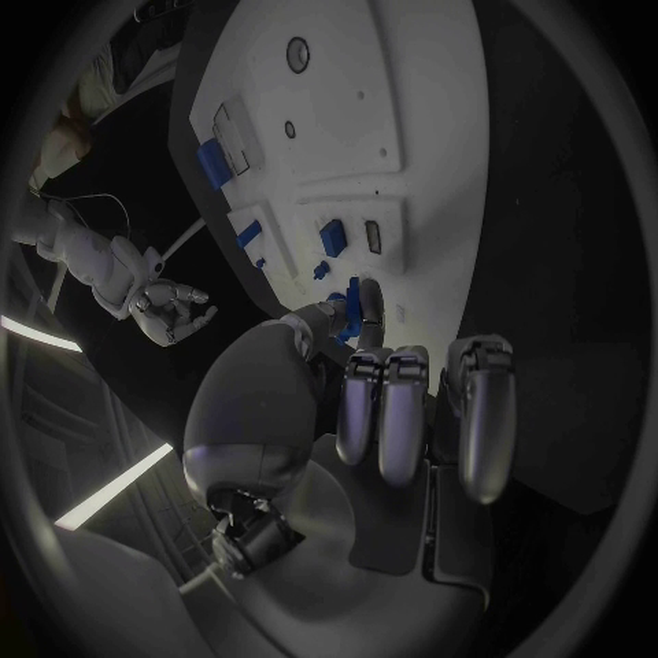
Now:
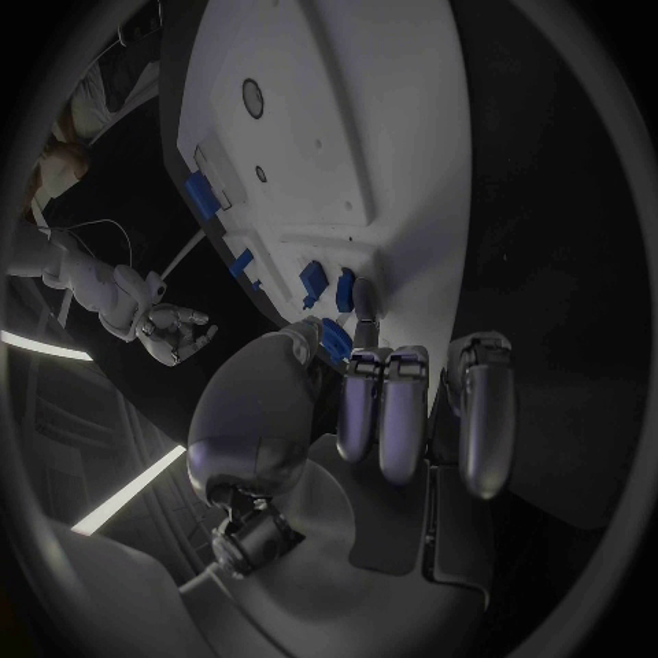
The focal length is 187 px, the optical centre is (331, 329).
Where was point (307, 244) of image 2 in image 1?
[330, 201]
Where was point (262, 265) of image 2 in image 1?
[271, 237]
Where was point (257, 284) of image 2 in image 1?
[260, 263]
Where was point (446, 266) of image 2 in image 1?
[468, 212]
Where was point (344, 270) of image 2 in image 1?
[368, 224]
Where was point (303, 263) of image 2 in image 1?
[321, 225]
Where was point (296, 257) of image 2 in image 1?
[314, 219]
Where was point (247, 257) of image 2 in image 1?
[253, 230]
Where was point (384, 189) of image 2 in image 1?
[416, 142]
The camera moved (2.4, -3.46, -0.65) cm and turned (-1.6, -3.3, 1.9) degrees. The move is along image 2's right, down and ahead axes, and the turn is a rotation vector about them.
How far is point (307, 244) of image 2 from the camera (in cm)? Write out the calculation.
Same point in image 1: (330, 201)
Lens distortion: too large to triangulate
Estimated depth ≈ 14.8 cm
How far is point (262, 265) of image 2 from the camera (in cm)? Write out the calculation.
Same point in image 1: (271, 237)
Lens distortion: too large to triangulate
Estimated depth ≈ 25.5 cm
